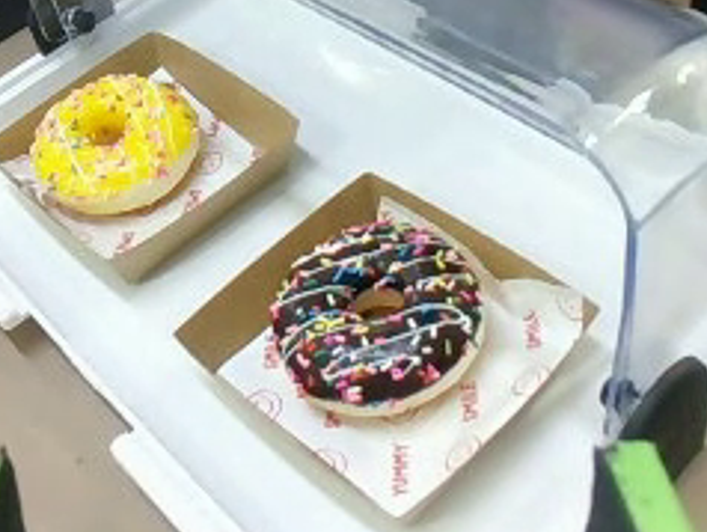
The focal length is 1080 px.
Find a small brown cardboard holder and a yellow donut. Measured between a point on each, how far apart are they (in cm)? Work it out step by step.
Small brown cardboard holder: at (132, 245), depth ≈ 53.0 cm
Yellow donut: at (114, 150), depth ≈ 56.4 cm
Difference across the image ≈ 4.9 cm
Depth difference = 56.4 - 53.0 = 3.4 cm
Straight-line distance = sqrt(difference across the image^2 + depth difference^2) = sqrt(4.9^2 + 3.4^2) = 6.0 cm
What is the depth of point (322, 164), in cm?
57.1
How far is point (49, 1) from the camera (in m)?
0.658
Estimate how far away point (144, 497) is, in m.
0.471
